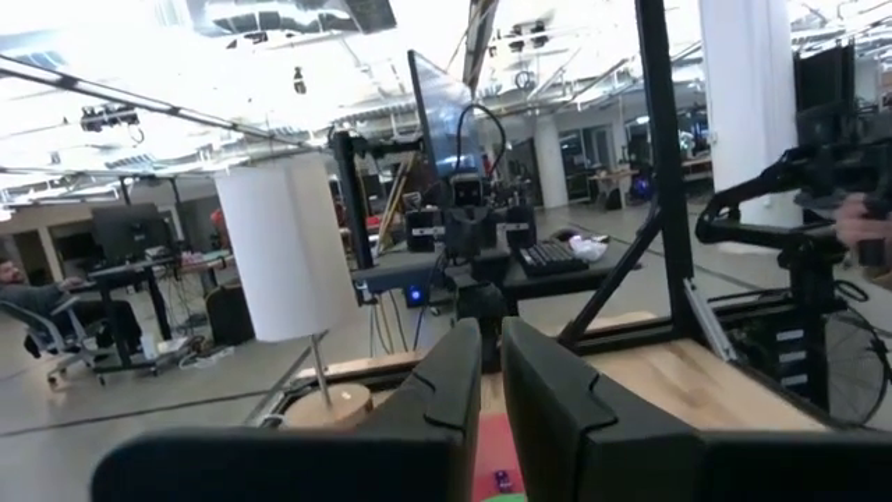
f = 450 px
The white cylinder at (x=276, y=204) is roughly 14.9 centimetres across.
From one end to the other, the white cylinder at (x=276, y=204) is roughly 24.1 centimetres.
